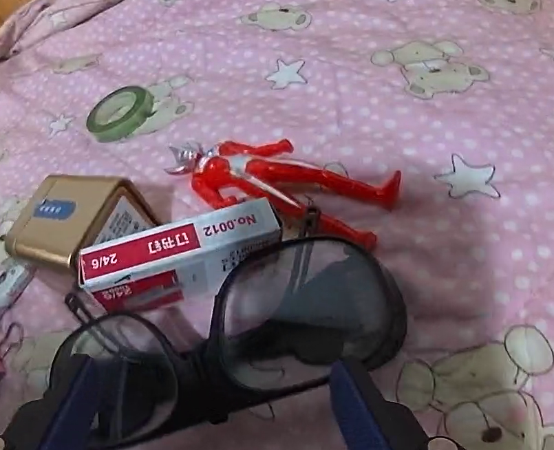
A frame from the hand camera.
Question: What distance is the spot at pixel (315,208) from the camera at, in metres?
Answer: 0.182 m.

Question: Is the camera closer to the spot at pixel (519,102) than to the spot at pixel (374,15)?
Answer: Yes.

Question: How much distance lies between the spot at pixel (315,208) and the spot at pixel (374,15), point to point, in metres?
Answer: 0.171 m.

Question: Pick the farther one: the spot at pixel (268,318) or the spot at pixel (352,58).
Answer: The spot at pixel (352,58).

